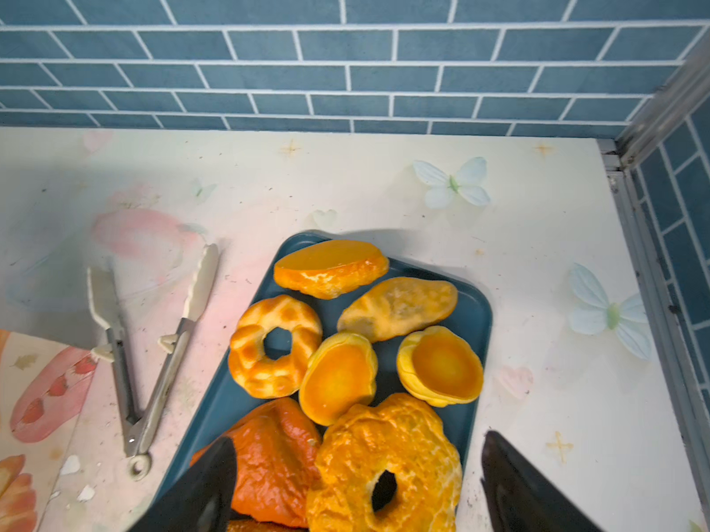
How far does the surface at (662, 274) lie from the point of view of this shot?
16.1 inches

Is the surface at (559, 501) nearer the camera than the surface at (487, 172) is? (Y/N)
Y

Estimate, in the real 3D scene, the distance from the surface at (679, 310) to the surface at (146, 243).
27.9 inches

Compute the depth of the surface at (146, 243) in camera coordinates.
16.5 inches

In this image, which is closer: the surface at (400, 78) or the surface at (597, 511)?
the surface at (597, 511)

